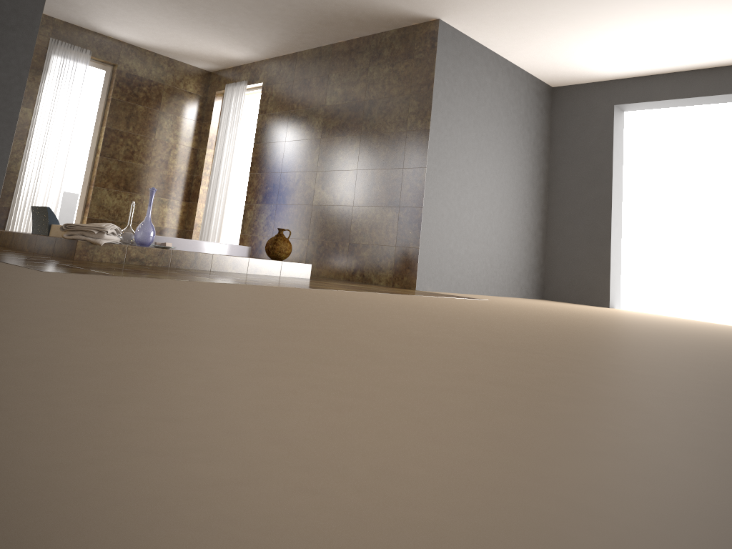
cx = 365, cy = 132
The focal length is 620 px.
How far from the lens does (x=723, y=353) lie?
2100 mm

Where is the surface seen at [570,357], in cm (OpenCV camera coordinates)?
(49, 54, 148)

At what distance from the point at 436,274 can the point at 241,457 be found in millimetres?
5189

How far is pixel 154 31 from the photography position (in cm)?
706

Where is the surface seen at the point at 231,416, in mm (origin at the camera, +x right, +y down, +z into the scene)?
(-135, 284, 618)

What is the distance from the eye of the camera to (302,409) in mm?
676

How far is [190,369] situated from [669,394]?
2.64 feet

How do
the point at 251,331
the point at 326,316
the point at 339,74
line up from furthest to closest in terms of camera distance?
the point at 339,74, the point at 326,316, the point at 251,331

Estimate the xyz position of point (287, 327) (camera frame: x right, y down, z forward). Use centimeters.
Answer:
(-19, 46, 146)

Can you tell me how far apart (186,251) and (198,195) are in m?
3.63

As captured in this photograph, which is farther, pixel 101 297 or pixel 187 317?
pixel 101 297

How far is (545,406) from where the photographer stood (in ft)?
2.77

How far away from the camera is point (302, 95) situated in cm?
697

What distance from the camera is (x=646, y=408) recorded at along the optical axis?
912mm

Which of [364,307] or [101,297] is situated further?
[364,307]

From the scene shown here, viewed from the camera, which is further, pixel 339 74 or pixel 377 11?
pixel 339 74

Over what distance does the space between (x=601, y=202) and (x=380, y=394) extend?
6.49 metres

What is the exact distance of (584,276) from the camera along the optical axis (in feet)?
22.0

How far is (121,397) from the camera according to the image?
25.3 inches

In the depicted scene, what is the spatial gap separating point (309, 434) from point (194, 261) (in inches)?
161

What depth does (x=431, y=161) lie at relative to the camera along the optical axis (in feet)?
18.3

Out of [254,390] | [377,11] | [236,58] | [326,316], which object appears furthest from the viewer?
[236,58]

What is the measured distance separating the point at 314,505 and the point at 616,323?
132 inches
